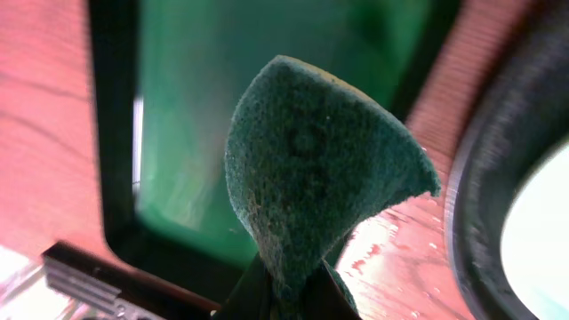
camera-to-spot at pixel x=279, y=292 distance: 0.073 m
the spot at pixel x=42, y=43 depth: 0.225 m
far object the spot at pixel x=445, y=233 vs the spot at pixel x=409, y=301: the spot at pixel x=409, y=301
